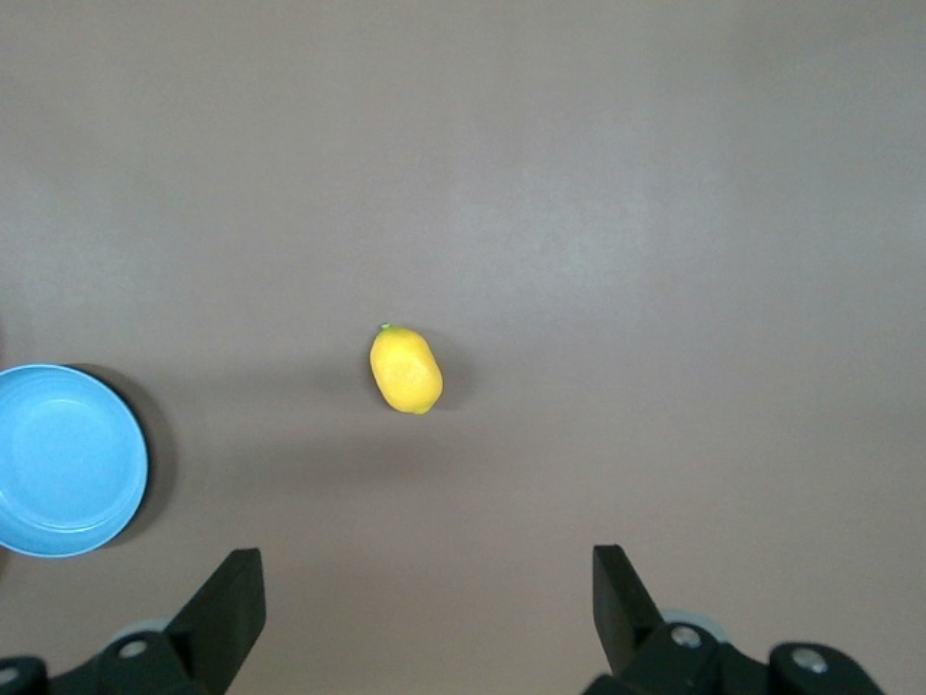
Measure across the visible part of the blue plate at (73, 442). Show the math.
Physical span ≈ 18.8 cm
Edges: (73, 369), (73, 555)
Span in pixels = 555 − 369 = 186 px
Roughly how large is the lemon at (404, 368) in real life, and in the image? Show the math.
Physical span ≈ 9.0 cm
Edges: (383, 326), (426, 412)
Span in pixels = √((426 − 383)² + (412 − 326)²) = 96 px
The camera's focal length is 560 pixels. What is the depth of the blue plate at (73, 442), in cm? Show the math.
Depth = focal length × physical span / span in pixels = 560 × 18.8 / 186 = 56.6 cm
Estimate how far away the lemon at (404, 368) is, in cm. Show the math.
Depth = focal length × physical span / span in pixels = 560 × 9.0 / 96 = 52.5 cm
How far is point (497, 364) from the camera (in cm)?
56.7
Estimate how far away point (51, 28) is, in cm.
53.8
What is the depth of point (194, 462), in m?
0.576
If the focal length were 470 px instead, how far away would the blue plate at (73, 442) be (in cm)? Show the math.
Depth = focal length × physical span / span in pixels = 470 × 18.8 / 186 = 47.5 cm
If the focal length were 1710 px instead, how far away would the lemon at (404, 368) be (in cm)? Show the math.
Depth = focal length × physical span / span in pixels = 1710 × 9.0 / 96 = 160.3 cm
